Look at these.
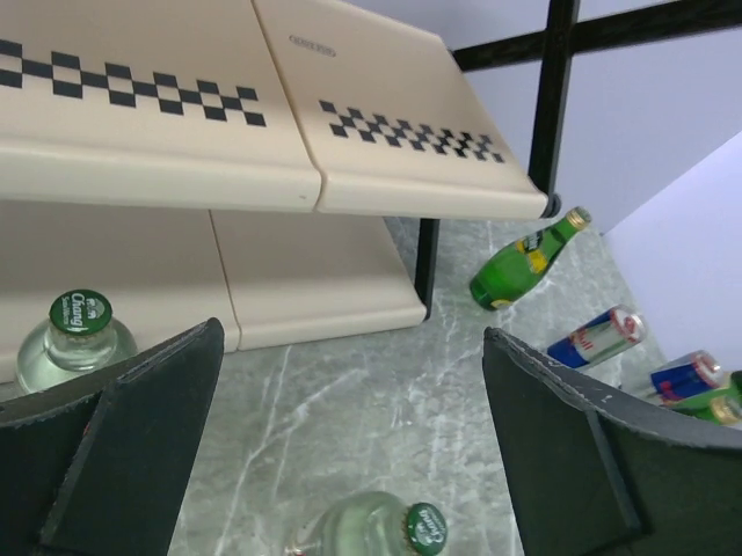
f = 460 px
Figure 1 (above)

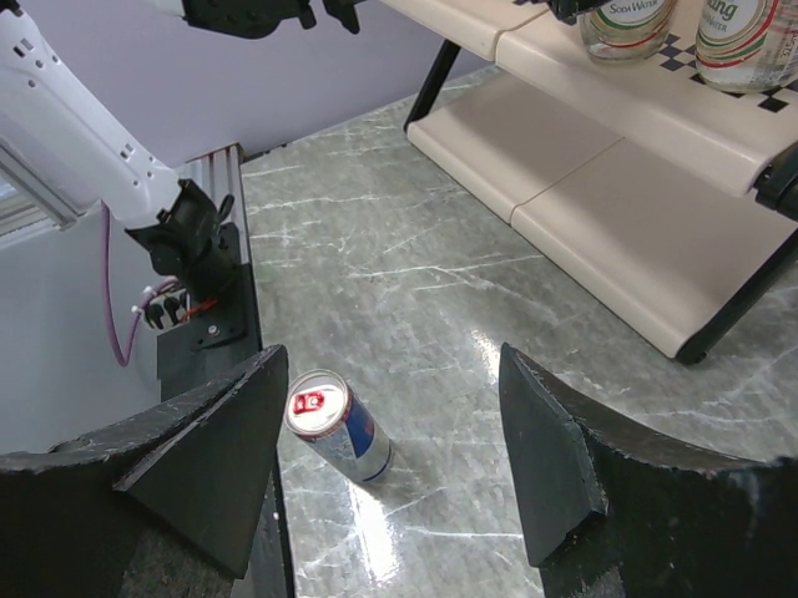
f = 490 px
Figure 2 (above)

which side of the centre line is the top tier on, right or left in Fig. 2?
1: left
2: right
2

